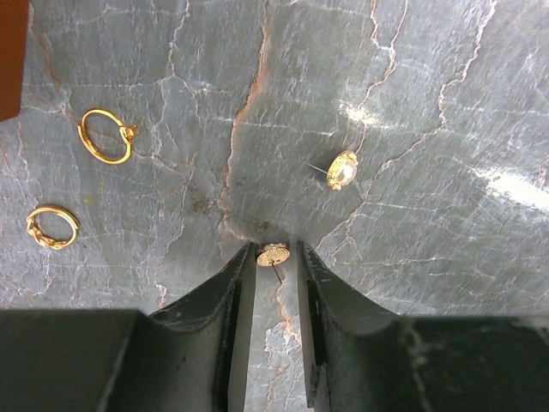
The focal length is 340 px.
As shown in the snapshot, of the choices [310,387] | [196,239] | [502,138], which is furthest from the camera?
[196,239]

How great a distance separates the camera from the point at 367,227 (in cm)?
14.4

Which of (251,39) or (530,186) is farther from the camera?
(530,186)

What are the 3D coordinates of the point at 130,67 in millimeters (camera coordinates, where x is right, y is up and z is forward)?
(-50, 47, 113)

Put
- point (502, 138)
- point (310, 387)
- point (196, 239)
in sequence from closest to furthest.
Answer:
point (310, 387) < point (502, 138) < point (196, 239)

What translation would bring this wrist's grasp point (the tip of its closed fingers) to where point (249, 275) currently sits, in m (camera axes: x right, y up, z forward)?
(-0.010, -0.007, -0.023)

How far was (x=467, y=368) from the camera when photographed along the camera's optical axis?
0.102ft

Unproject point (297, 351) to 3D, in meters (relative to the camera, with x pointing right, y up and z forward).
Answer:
(0.010, -0.081, 0.189)

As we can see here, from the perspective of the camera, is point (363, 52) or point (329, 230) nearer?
point (363, 52)

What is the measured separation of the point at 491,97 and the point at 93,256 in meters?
0.18

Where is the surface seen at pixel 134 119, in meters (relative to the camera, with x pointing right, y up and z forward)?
(-0.053, 0.032, 0.122)

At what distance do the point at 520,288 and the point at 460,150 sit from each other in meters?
0.09

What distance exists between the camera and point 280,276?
0.525 ft

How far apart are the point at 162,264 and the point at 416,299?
0.409 ft

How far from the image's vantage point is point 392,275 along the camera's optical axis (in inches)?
6.22

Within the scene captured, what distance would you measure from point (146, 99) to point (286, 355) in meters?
0.15

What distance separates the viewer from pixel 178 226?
0.15 meters

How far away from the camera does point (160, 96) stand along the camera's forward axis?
0.386ft

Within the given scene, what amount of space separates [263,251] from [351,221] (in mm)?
40

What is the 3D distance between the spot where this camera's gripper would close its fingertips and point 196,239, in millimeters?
35

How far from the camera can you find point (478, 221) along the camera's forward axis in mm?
141

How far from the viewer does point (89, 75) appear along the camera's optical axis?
114 mm

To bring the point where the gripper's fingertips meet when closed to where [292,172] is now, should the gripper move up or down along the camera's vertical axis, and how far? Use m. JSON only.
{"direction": "up", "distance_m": 0.032}

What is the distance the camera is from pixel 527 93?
0.11 m

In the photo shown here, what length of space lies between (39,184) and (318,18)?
12.6 cm

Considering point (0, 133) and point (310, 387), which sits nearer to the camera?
point (310, 387)

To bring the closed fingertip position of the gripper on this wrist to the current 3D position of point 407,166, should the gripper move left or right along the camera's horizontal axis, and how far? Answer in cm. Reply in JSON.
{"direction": "right", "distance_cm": 5.1}
